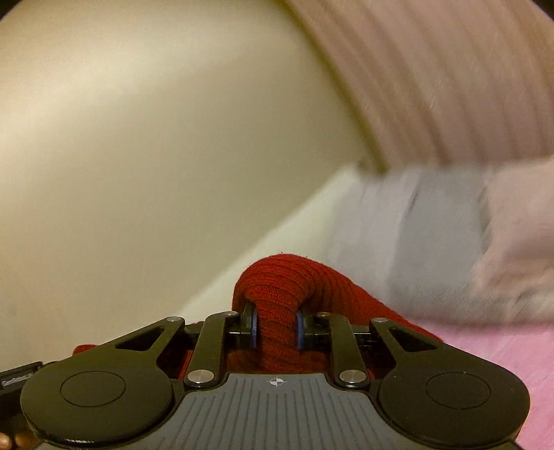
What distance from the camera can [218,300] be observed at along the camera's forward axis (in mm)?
640

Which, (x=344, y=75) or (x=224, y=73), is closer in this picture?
(x=224, y=73)

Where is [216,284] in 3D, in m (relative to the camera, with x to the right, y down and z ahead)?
(-0.165, 0.119, 0.688)

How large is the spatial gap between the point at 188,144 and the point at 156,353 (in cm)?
71.6

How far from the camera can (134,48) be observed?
55.5 cm

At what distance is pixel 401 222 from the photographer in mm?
653

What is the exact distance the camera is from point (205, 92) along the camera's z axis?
704mm

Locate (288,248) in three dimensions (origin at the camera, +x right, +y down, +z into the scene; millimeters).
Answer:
(32, 24, 774)

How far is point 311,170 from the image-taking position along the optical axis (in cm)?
89.8

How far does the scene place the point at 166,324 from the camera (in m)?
0.087

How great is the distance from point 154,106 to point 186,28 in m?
0.370

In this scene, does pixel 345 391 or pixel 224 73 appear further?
pixel 224 73

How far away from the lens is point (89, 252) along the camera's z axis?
51.8cm

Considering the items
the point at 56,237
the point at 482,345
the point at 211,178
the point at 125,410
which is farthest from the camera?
the point at 211,178

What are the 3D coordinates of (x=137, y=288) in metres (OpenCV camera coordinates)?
(-0.351, 0.120, 0.576)

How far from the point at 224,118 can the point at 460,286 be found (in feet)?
2.586

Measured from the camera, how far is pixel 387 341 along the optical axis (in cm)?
7.3

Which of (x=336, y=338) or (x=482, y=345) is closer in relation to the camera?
(x=336, y=338)

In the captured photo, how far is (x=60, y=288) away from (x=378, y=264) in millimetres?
810

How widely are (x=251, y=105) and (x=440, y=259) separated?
28.93 inches

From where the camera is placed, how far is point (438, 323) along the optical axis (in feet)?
1.660

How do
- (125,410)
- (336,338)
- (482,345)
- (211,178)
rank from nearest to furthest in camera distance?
(125,410) < (336,338) < (482,345) < (211,178)

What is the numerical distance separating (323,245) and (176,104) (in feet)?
2.035
